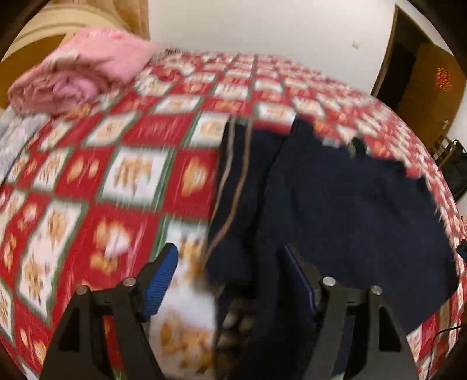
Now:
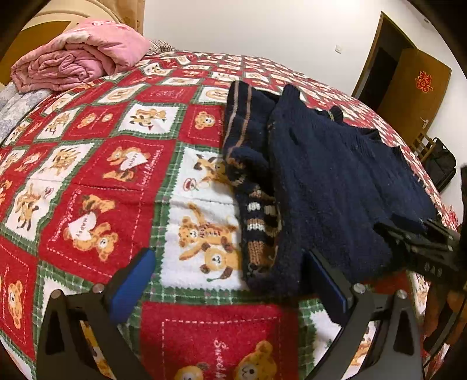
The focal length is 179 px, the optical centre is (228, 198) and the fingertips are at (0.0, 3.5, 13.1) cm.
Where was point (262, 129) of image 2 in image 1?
[256, 199]
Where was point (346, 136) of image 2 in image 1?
[366, 180]
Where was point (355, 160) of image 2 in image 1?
[372, 219]
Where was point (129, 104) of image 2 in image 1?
[115, 150]
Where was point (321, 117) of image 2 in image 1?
[338, 156]
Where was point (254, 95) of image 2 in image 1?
[255, 138]
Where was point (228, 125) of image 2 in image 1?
[218, 192]
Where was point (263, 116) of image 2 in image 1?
[261, 173]
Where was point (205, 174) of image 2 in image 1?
[188, 267]
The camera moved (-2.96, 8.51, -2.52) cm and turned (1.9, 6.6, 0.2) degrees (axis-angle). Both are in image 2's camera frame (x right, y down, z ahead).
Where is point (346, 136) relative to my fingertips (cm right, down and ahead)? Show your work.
Same point in image 1: (366, 180)
Lens distortion: too large to triangulate
Estimated depth: about 23.9 cm
Right of the camera: about 20.0 cm
Down from the camera: about -10.4 cm
Offset = (right, down, depth) - fingertips = (20.0, -10.4, 23.9) - (0.0, 3.5, 13.1) = (20.0, -13.9, 10.8) cm
Is that point where the fingertips would close? no
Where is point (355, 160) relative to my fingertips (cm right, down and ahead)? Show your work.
Same point in image 1: (372, 219)
Lens distortion: too large to triangulate
Estimated depth: about 20.7 cm
Right of the camera: about 18.5 cm
Down from the camera: about -5.5 cm
Offset = (right, down, depth) - fingertips = (18.5, -5.5, 20.7) - (0.0, 3.5, 13.1) = (18.5, -9.0, 7.6) cm
Is that point where the fingertips would close? no
